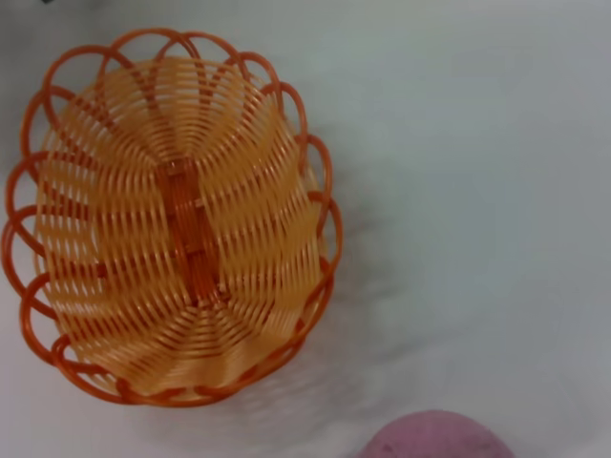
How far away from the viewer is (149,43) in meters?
0.323

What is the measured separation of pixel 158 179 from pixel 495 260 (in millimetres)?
155

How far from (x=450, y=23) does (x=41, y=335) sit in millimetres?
257

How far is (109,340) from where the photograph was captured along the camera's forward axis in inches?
8.57

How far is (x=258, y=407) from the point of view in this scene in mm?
227

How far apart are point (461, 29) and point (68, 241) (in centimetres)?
22.8

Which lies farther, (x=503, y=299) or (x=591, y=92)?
(x=591, y=92)

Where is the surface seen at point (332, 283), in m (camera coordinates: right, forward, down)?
(0.007, 0.206, 0.019)

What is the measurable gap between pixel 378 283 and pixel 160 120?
13.0 centimetres

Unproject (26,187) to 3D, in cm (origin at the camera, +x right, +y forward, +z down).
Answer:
(-13.8, 28.2, -2.1)

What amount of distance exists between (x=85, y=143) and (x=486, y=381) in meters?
0.200

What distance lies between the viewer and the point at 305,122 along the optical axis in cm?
23.7

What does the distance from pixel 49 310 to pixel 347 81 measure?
182 mm

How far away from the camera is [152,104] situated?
277mm

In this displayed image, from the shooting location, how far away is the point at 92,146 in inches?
10.42

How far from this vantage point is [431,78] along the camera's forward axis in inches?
11.87

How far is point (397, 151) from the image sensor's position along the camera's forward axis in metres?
0.281

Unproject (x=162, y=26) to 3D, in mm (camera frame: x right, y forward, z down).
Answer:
(-84, 329, -116)

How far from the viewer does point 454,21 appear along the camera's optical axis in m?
0.320

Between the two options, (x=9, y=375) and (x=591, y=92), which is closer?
(x=9, y=375)

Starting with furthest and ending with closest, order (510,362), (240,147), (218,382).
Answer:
(240,147) > (510,362) > (218,382)

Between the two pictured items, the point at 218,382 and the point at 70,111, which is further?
the point at 70,111

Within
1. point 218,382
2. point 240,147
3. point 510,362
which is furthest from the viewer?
point 240,147
